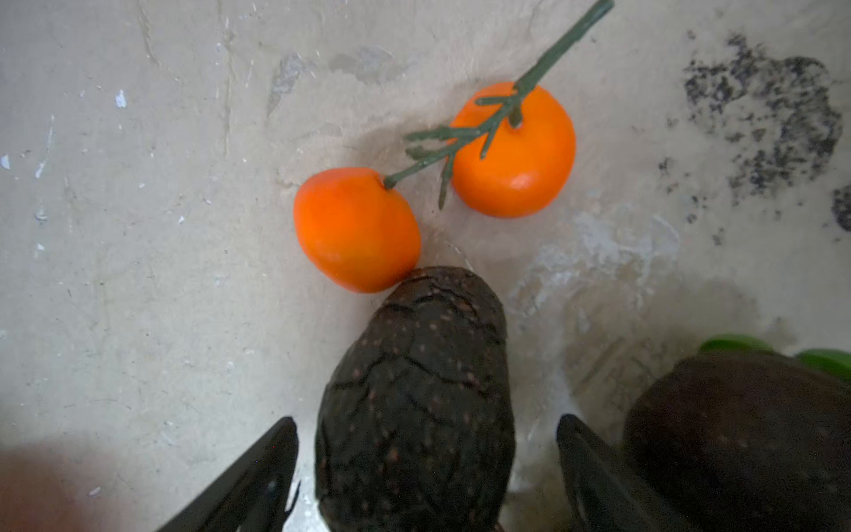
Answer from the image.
Prompt: To crop the avocado seen at column 414, row 396 out of the photo while keeping the orange seen at column 357, row 228, which edge should you trim from: bottom or top?
[A] top
[B] bottom
Response: [B]

Prompt: Suppose you tipped the photo onto its side so its top edge faced right. Which of the orange seen at column 357, row 228 or the avocado seen at column 414, row 396 would sit nearer the left edge?
[A] the avocado
[B] the orange
Response: [A]

